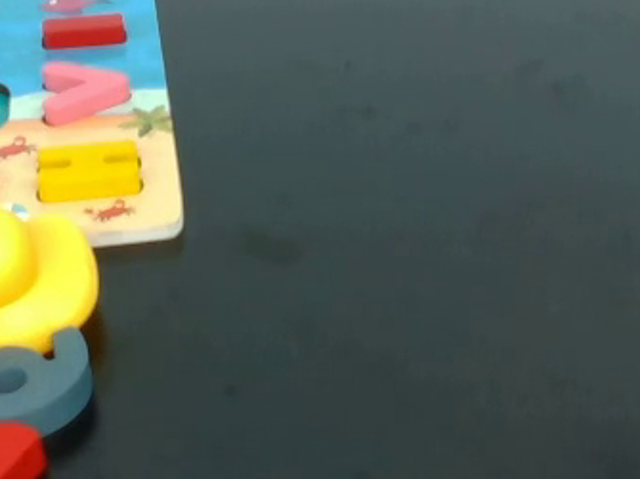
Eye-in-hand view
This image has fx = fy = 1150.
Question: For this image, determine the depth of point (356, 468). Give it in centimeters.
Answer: The depth is 27.2cm.

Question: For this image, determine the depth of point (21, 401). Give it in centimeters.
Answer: The depth is 26.8cm.

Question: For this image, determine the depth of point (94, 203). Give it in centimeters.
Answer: The depth is 33.8cm.

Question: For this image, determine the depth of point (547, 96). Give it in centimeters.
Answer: The depth is 40.7cm.

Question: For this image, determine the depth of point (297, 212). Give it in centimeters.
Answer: The depth is 34.9cm.

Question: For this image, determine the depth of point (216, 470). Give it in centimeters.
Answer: The depth is 26.9cm.

